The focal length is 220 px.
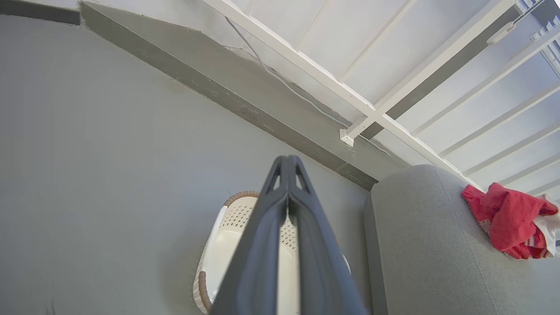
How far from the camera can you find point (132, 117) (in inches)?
21.76

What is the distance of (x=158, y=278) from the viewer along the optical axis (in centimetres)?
39.2

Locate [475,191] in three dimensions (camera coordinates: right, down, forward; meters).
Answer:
(0.522, 0.110, 0.547)

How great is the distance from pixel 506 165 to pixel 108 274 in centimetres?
151.7

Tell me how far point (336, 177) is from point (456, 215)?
42.0 cm

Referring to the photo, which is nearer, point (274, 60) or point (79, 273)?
point (79, 273)

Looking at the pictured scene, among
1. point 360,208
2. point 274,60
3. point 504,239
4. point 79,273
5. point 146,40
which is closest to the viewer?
point 79,273

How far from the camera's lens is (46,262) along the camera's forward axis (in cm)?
32.5

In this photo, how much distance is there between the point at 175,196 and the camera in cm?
49.9

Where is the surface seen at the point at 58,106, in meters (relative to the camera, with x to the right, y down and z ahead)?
(-0.509, -0.100, 0.466)

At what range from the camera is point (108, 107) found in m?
0.532

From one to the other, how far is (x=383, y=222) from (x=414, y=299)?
0.214 m

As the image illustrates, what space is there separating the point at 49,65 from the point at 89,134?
233 mm

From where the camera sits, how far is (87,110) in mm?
498

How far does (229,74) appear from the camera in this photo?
0.767 metres

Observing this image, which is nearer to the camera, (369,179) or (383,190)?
(383,190)

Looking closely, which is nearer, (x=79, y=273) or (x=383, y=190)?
(x=79, y=273)

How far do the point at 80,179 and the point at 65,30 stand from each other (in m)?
0.502

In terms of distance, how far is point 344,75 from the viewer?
75.6cm

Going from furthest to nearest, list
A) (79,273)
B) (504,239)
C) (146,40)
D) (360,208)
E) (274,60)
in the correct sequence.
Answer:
(274,60) > (360,208) > (146,40) > (504,239) > (79,273)

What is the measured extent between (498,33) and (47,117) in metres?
1.300

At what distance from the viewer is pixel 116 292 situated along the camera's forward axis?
35.0 cm

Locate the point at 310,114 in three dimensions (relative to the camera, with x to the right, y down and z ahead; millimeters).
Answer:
(134, -153, 913)
